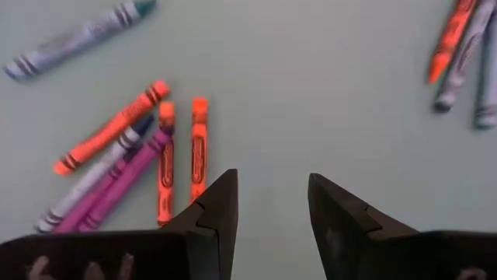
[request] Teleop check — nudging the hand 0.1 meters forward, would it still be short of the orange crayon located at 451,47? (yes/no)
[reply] no
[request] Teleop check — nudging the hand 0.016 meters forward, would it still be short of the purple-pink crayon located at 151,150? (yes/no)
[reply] yes
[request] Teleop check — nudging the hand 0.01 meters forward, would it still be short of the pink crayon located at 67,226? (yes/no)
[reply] yes
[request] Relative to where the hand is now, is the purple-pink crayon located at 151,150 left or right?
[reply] left
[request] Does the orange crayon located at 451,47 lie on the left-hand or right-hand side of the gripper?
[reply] right
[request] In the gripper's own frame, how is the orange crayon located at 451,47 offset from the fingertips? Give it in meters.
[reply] right: 0.116, up: 0.056, forward: 0.072
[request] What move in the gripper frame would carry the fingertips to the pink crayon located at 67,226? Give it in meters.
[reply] left: 0.117, down: 0.041, forward: 0.022
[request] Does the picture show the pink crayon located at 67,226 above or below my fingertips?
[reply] below
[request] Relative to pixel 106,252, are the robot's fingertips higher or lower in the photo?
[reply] higher
